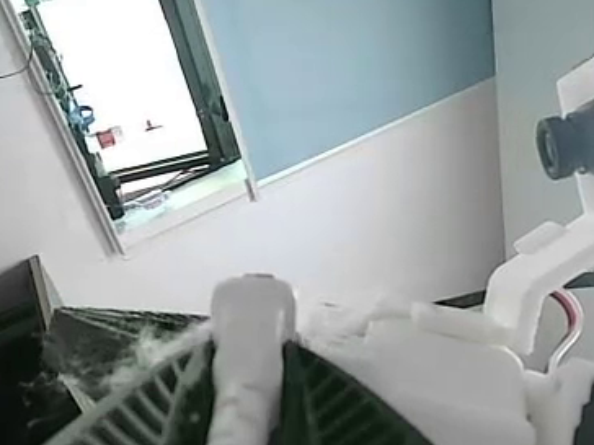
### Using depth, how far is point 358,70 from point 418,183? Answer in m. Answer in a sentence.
The segment joining point 358,70 and point 418,183 has a length of 0.6 m.

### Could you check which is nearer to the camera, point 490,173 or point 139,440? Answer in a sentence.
Looking at point 490,173 and point 139,440, the camera sits closer to point 139,440.

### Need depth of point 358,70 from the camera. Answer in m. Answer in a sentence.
In this image, the depth of point 358,70 is roughly 2.3 m.

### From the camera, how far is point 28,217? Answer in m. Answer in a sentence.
The range from the camera to point 28,217 is 2.1 m.

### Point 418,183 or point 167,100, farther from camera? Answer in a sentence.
Ranking point 418,183 and point 167,100 by depth, the farther comes out as point 418,183.

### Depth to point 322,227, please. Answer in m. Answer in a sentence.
Relative to the camera, point 322,227 sits at a depth of 2.6 m.

